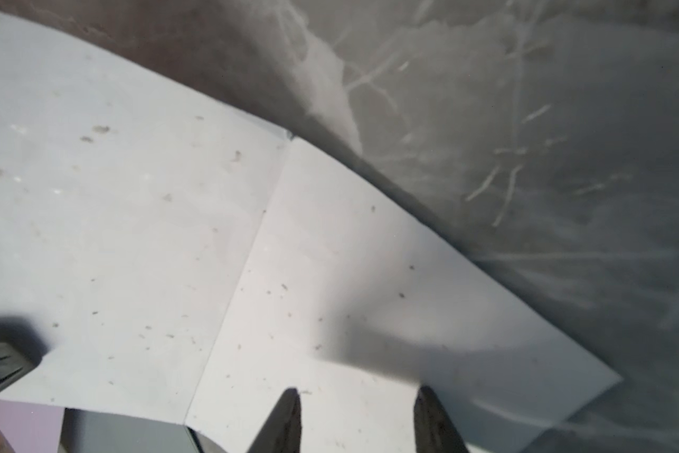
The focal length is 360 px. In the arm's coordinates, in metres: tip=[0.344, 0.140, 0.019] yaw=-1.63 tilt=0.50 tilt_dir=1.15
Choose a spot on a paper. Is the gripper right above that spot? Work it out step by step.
Paper: pixel (28, 425)
Spot straight below the gripper: (375, 382)
Error right in the picture ≈ -0.229 m
Error up in the picture ≈ -0.113 m
Picture right, in the arm's axes = (cos(yaw), sin(yaw)) = (cos(-1.63), sin(-1.63)) = (-0.059, -0.998)
Picture up, in the arm's axes = (-sin(yaw), cos(yaw)) = (0.998, -0.059)
Move = error right × picture right + error up × picture up = -0.229 × (-0.059, -0.998) + (-0.113) × (0.998, -0.059) = (-0.099, 0.235) m
Target = tip + move = (0.344, 0.140) + (-0.099, 0.235) = (0.245, 0.375) m
Distance to move = √((-0.099)² + 0.235²) = 0.255 m
Lined up (within 0.02 m)? 0.255 ≥ 0.02, so no
